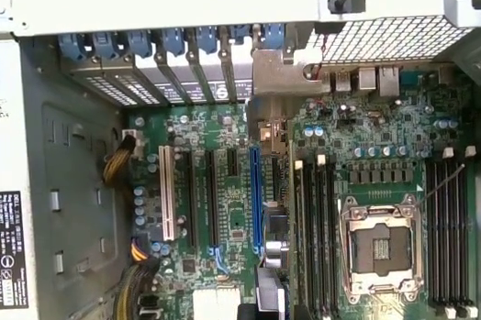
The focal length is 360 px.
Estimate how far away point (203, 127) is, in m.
0.334
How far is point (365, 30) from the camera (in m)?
0.234
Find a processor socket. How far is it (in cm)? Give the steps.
Position in the image: (380, 235)
Edges: (379, 205), (382, 292)
Apparent size = √((382 − 379)² + (292 − 205)²) = 87 px
True size ≈ 8.1 cm
Distance from the camera = focal length × true size ÷ apparent size = 360 × 8.1 ÷ 87 = 33.5 cm
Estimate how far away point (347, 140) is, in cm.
33.4
